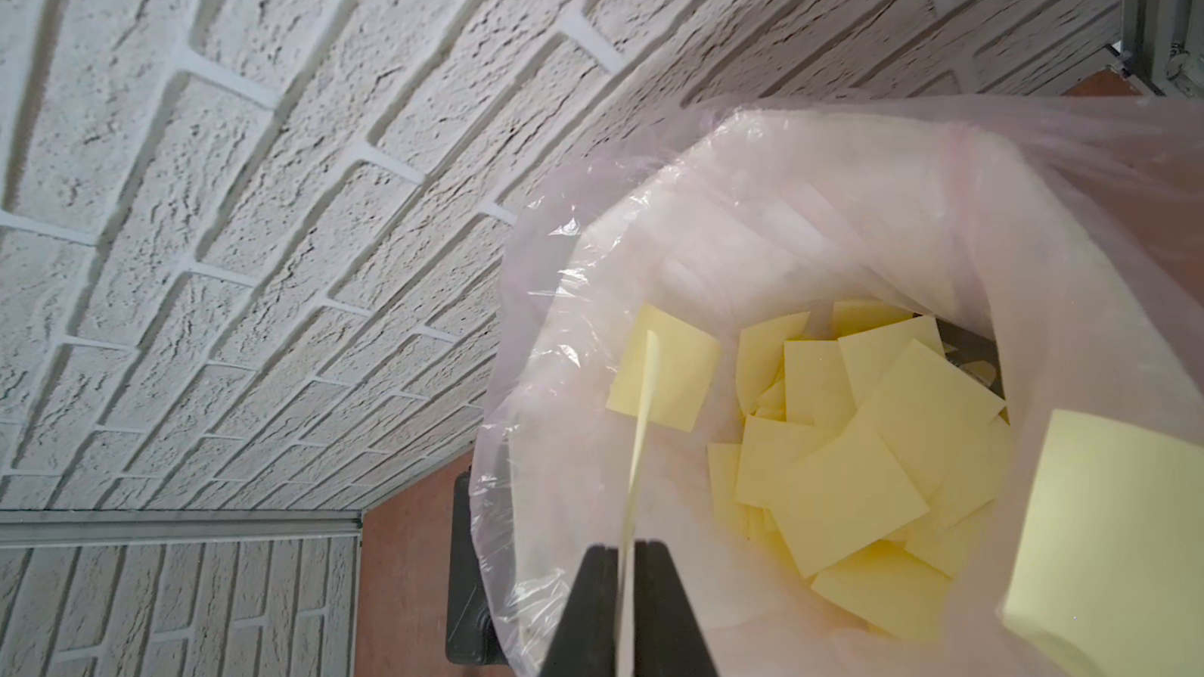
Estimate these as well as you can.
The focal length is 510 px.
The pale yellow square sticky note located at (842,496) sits 27.5 cm from the camera.
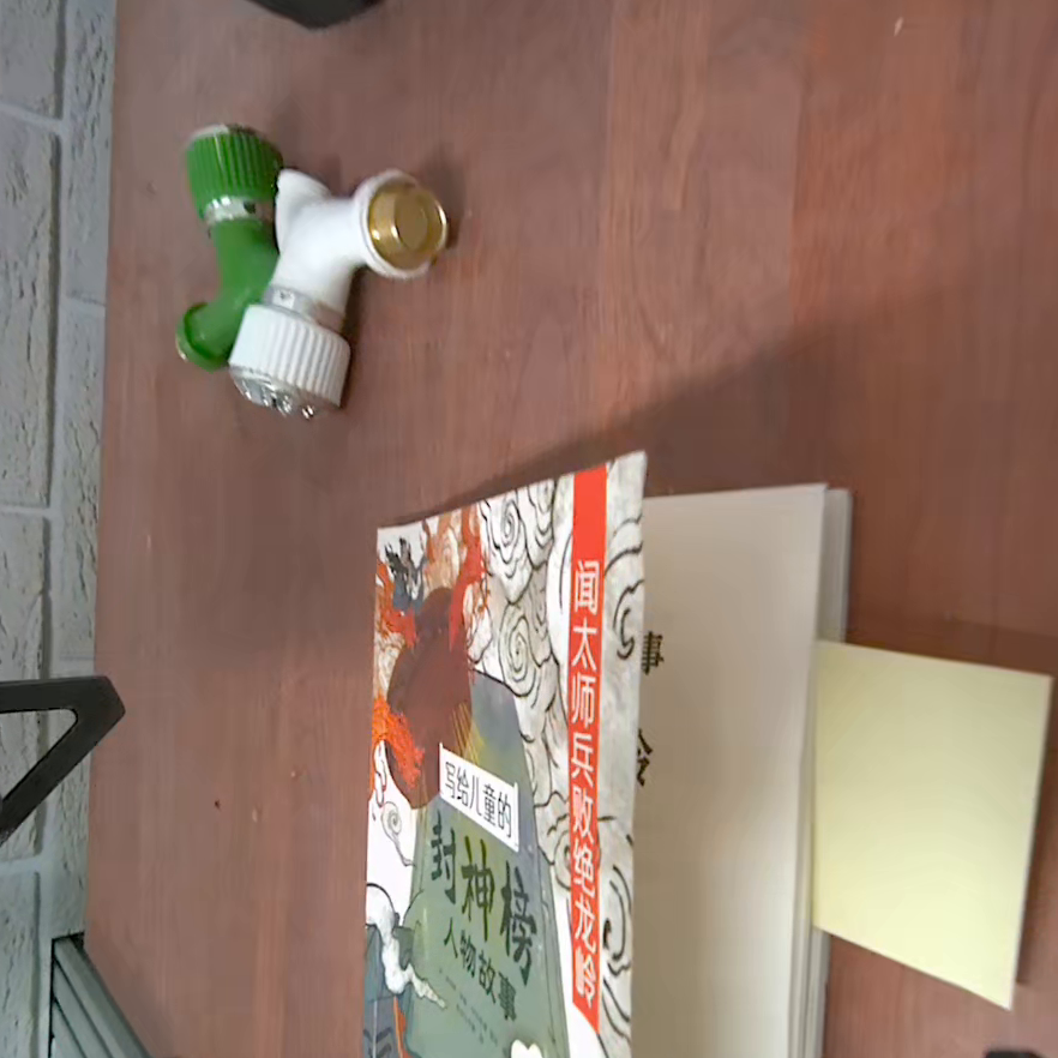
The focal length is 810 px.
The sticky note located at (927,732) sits 14.2 cm from the camera.
